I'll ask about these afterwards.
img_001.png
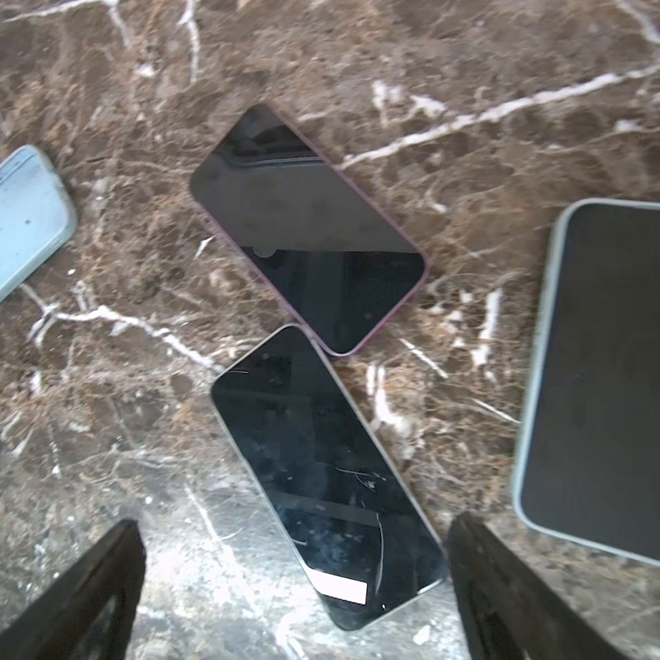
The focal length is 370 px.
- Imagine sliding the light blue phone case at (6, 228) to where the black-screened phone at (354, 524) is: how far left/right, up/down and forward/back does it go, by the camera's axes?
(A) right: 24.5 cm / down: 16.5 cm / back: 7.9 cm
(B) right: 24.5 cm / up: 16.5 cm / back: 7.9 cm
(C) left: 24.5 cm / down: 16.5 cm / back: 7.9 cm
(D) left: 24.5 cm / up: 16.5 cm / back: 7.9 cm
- A
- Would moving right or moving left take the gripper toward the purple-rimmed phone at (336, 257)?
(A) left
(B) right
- B
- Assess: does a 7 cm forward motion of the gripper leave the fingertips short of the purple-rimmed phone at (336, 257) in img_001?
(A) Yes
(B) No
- A
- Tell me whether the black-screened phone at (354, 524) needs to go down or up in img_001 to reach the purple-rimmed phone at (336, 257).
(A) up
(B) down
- A
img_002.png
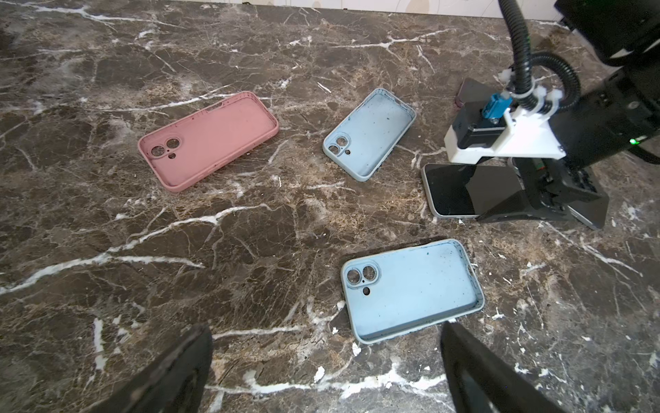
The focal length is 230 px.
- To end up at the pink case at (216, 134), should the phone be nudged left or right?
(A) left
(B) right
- A
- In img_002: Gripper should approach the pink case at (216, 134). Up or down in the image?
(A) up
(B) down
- A
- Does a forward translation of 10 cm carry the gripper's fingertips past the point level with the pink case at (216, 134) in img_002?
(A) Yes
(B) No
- B
